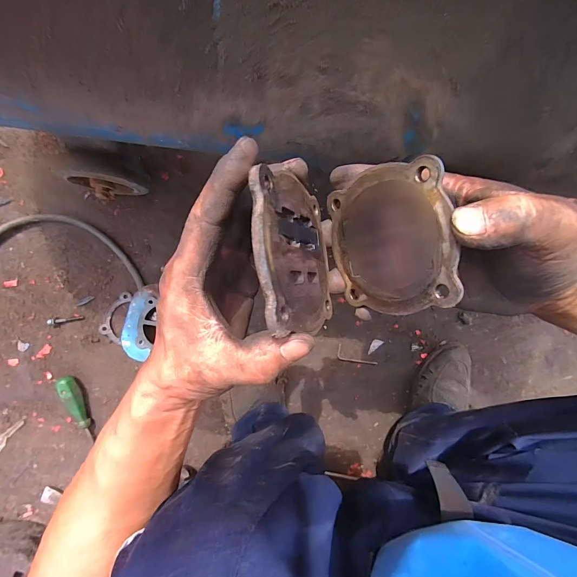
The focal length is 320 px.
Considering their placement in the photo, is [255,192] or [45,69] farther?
[45,69]

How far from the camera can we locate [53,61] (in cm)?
20.3

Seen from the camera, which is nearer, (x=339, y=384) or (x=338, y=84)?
(x=338, y=84)

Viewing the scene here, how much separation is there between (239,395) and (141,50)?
454 millimetres

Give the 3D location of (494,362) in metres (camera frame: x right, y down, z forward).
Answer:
(0.406, 0.146, 0.628)

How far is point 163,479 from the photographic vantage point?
24.7cm

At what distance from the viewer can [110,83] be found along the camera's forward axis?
215 mm

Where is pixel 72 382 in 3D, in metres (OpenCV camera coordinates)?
(-0.347, 0.151, 0.511)

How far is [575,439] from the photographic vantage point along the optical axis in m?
0.25

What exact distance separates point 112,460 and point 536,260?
0.29 meters

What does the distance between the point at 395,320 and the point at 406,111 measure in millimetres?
418

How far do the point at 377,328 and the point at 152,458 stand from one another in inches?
17.69

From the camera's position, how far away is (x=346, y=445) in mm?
594

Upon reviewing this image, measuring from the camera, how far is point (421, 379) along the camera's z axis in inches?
22.92

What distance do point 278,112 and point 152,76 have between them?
87mm

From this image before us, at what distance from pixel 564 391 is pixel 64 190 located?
3.235 ft

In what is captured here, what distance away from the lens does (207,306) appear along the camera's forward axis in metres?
0.17

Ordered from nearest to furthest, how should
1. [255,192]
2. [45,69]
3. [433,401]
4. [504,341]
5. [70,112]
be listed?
1. [255,192]
2. [45,69]
3. [70,112]
4. [433,401]
5. [504,341]

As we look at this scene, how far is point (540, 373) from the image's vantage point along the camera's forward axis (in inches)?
25.32

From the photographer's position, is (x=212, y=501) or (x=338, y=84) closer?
(x=212, y=501)

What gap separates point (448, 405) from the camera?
549 mm

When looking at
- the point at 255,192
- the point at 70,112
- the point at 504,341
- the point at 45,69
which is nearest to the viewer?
the point at 255,192

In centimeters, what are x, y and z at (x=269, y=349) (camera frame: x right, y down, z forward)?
(-0.9, 3.0, 15.5)
